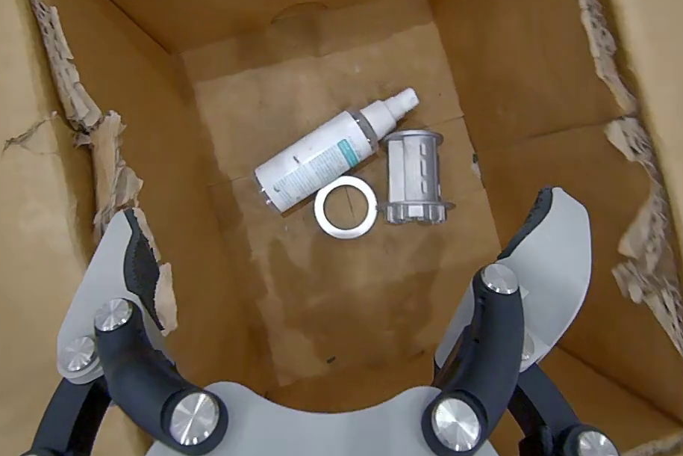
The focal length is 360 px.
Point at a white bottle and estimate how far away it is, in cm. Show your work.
Location: (347, 139)
Opposite edges: (265, 194), (415, 94)
Apparent size = sqrt((415 - 265)^2 + (194 - 94)^2) = 180 px
Real size: about 13.9 cm
Distance = focal length * real size / apparent size = 360 * 13.9 / 180 = 27.8 cm
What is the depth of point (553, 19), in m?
0.176
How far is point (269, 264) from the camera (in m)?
0.292
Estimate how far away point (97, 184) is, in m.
0.156
